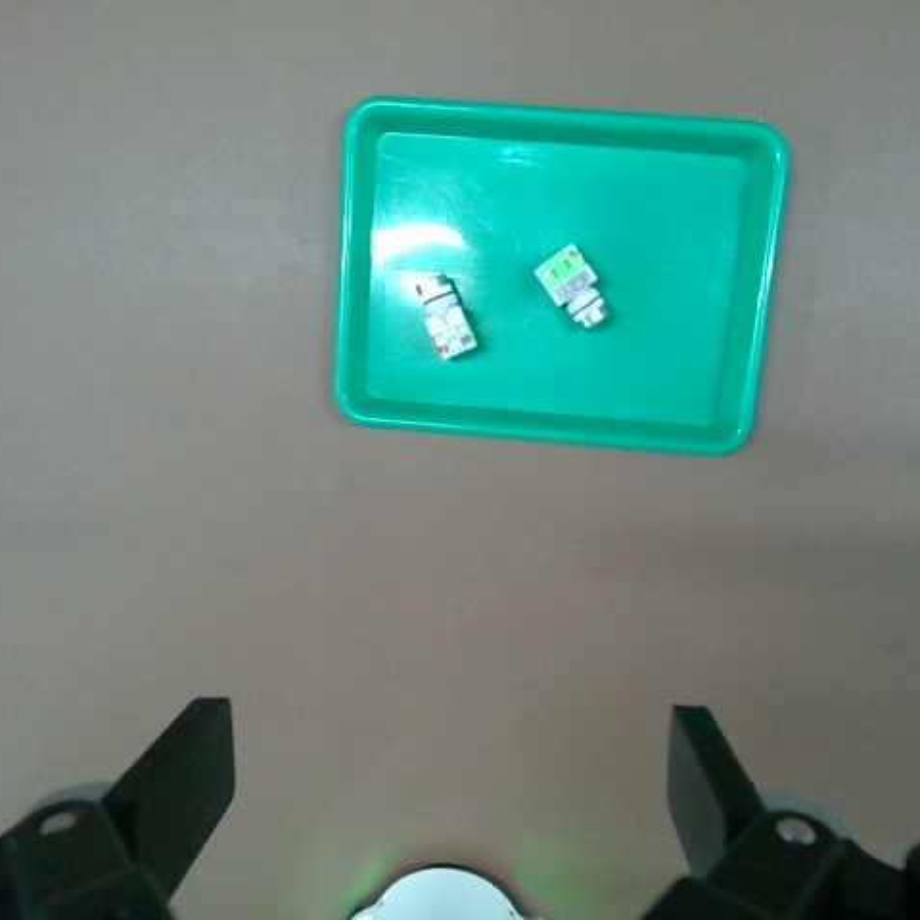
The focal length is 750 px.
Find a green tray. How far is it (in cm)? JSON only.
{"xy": [468, 192], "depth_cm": 59.1}
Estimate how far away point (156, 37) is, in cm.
57.9
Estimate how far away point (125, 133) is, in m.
0.595
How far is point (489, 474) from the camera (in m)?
0.634
